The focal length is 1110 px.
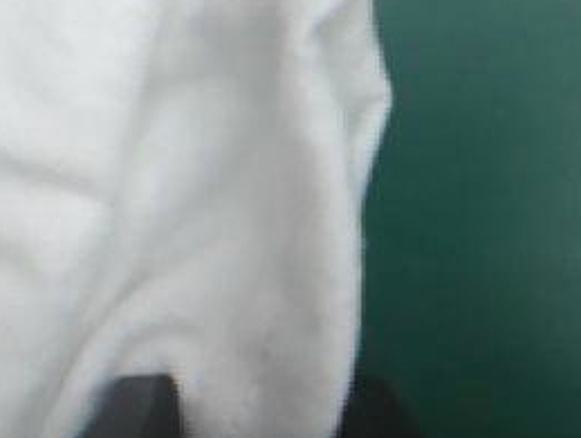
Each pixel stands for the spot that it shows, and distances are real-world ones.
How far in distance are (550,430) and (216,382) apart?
39mm

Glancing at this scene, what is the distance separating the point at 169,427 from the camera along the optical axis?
0.109 m

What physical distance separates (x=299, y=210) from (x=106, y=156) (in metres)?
0.021

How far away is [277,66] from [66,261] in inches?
1.15

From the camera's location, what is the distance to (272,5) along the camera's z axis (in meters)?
0.111

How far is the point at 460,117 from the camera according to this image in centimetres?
12.3

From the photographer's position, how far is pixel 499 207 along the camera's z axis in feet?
0.404

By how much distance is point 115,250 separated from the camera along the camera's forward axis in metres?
0.116

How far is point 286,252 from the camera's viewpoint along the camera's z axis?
0.110 metres

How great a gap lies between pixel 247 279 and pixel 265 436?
0.61 inches

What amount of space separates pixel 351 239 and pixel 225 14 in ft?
0.089

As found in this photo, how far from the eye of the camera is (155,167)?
116 millimetres

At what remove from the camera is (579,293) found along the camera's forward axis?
12.3cm

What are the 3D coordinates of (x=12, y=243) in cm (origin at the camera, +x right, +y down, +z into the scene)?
(-2.8, 0.3, 11.2)

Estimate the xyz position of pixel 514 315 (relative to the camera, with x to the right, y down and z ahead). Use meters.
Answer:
(0.025, 0.011, 0.124)

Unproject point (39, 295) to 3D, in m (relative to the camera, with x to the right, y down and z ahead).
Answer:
(-0.026, 0.008, 0.113)

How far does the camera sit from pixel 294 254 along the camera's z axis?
109 mm
